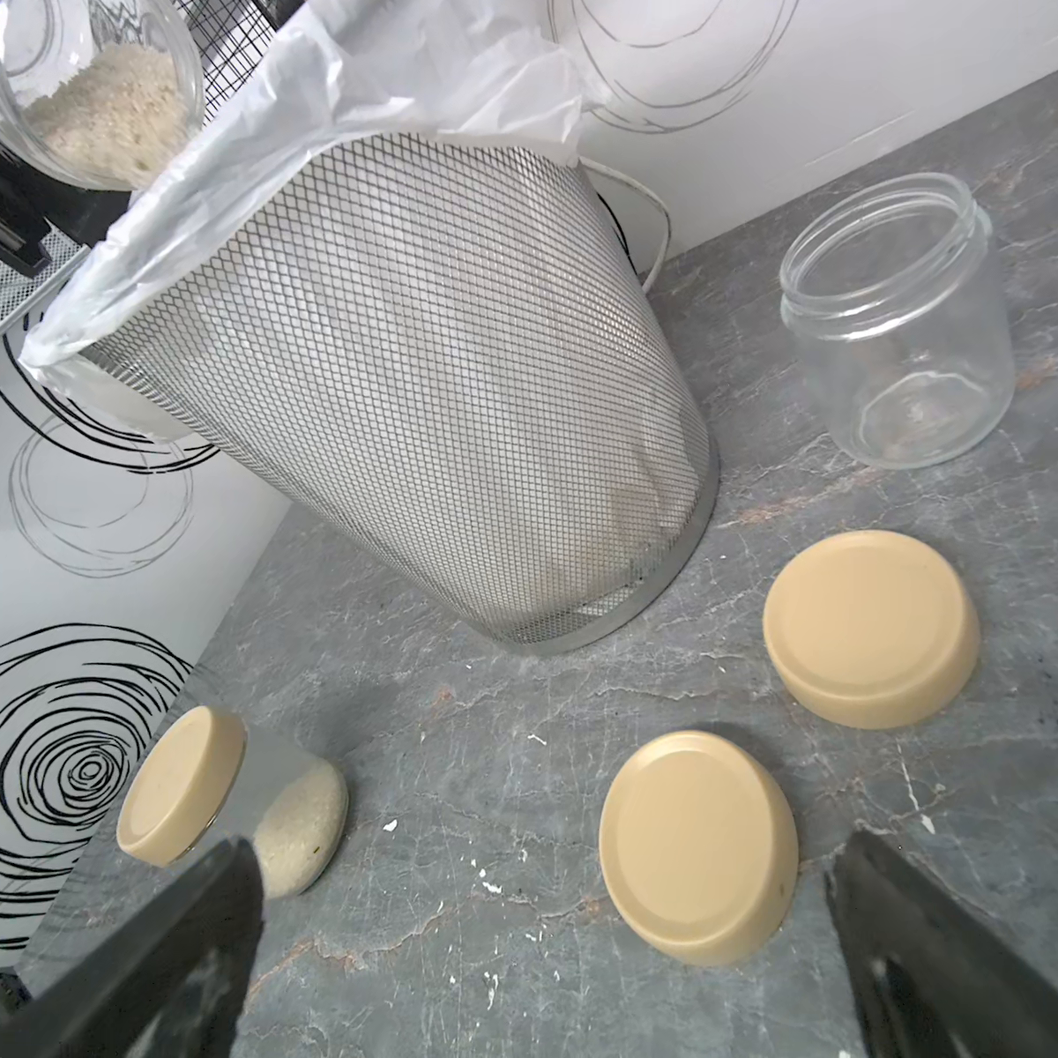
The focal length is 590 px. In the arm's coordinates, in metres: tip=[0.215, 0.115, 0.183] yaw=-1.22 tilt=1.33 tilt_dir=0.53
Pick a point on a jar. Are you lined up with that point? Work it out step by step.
Jar: at (893, 306)
Going straight down, the gripper lands at: (872, 1033)
Gap right in the picture ~ 0.109 m
Gap up in the picture ~ 0.198 m
Picture right, in the arm's axes = (cos(yaw), sin(yaw)) = (cos(-1.22), sin(-1.22)) = (0.344, -0.939)
Picture up, in the arm's axes = (-sin(yaw), cos(yaw)) = (0.939, 0.344)
Move = gap right * picture right + gap up * picture up = 0.109 * (0.344, -0.939) + 0.198 * (0.939, 0.344) = (0.223, -0.034) m
Target = tip + move = (0.215, 0.115) + (0.223, -0.034) = (0.438, 0.081) m
Length of the move = sqrt(0.223**2 + (-0.034)**2) = 0.226 m
Lined up (within 0.02 m)? 0.226 >= 0.02, so no
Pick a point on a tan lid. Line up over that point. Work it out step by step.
Tan lid: at (699, 828)
Going straight down, the gripper lands at: (872, 1033)
Gap right in the picture ~ -0.041 m
Gap up in the picture ~ 0.064 m
Picture right, in the arm's axes = (cos(yaw), sin(yaw)) = (cos(-1.22), sin(-1.22)) = (0.344, -0.939)
Picture up, in the arm's axes = (-sin(yaw), cos(yaw)) = (0.939, 0.344)
Move = gap right * picture right + gap up * picture up = -0.041 * (0.344, -0.939) + 0.064 * (0.939, 0.344) = (0.046, 0.061) m
Target = tip + move = (0.215, 0.115) + (0.046, 0.061) = (0.261, 0.176) m
Length of the move = sqrt(0.046**2 + 0.061**2) = 0.076 m
Lined up before moving (within 0.02 m)? 0.076 >= 0.02, so no
